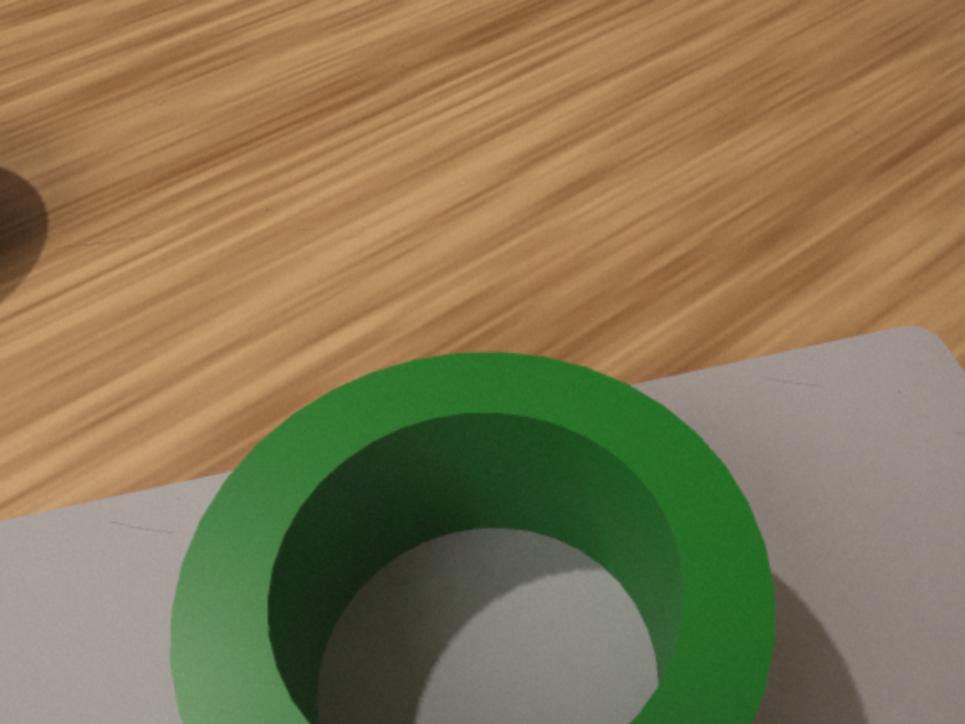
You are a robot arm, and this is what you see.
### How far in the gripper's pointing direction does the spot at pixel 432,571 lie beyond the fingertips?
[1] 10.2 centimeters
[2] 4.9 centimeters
1

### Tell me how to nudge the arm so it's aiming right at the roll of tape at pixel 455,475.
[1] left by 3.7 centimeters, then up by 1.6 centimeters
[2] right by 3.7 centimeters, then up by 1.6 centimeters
1

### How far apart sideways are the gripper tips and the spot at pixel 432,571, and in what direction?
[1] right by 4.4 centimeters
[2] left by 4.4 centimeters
2

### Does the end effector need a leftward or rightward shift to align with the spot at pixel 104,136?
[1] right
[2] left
2

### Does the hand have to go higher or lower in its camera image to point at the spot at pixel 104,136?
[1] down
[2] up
2

